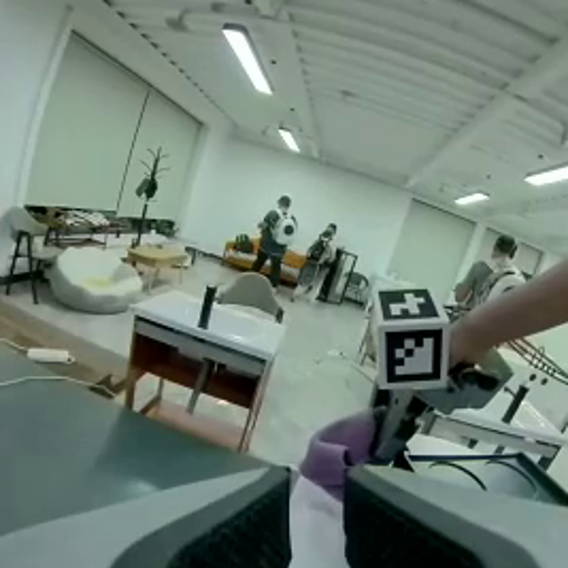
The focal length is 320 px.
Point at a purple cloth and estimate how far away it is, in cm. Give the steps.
Pixel: (341, 445)
Endpoints: (315, 484), (367, 411)
Size in pixels = √((367 − 315)² + (484 − 411)²) = 90 px
Actual size ≈ 10.2 cm
Distance from the camera = focal length × actual size / size in pixels = 320 × 10.2 / 90 = 36.3 cm
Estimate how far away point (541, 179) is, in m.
2.890
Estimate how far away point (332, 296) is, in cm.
544.8
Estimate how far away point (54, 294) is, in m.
2.500
